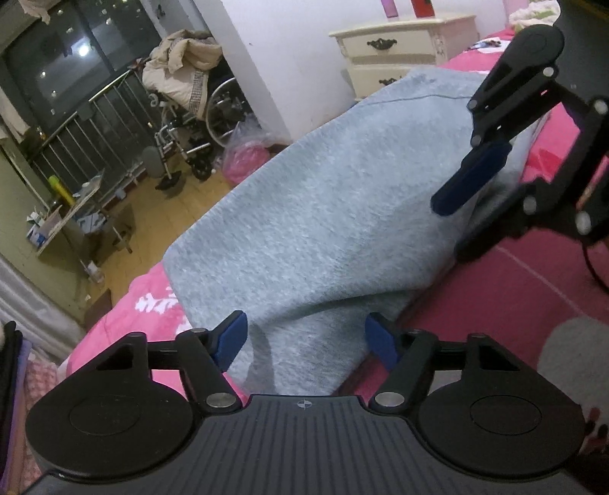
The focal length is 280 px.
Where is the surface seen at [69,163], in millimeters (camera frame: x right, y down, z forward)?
(-2141, -792, 1841)

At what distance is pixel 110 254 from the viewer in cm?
162.3

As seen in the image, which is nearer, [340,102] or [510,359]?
[510,359]

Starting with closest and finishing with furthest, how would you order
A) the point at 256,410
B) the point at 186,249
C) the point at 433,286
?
the point at 256,410 → the point at 433,286 → the point at 186,249

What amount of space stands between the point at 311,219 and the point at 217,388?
0.604 ft

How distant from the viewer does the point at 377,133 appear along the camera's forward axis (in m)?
0.28

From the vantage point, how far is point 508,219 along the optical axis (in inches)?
4.10

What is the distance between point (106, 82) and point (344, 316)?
113.80 inches

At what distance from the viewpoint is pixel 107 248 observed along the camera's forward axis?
1704 mm

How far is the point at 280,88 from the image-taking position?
118.0 cm

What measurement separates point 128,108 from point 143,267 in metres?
1.72

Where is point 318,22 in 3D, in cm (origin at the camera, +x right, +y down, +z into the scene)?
(6.1, -112.0, 107.4)

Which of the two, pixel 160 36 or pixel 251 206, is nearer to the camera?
pixel 251 206

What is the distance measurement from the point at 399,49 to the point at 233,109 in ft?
3.33

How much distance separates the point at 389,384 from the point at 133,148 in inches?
113.03

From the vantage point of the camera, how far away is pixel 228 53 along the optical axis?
111.3cm

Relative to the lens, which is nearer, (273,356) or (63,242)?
(273,356)

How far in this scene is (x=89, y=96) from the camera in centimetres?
173.5

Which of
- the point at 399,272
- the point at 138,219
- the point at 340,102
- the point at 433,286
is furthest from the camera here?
the point at 138,219

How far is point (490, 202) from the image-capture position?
7.30 inches

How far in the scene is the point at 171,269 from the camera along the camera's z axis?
23.5cm

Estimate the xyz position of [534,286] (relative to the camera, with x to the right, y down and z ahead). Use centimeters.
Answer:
(16.3, 2.6, 15.4)

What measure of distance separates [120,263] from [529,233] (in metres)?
1.84
